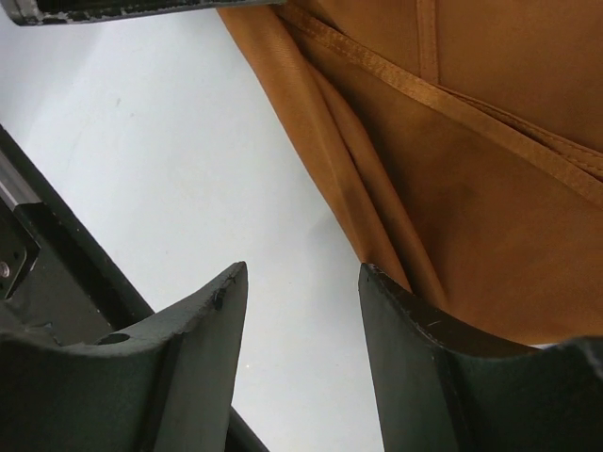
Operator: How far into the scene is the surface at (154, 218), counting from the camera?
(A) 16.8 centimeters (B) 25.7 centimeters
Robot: B
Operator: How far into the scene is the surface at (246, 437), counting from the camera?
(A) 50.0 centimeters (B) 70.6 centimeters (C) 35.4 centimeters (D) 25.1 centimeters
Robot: D
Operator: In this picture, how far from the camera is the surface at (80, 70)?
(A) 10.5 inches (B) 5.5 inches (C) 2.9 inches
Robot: A
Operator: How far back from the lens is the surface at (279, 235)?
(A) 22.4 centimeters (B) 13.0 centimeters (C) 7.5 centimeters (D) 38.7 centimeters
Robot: A
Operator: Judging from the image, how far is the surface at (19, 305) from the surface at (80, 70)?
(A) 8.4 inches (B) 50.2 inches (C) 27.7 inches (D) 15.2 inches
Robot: A
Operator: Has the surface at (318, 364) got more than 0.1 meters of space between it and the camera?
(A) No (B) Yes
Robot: B
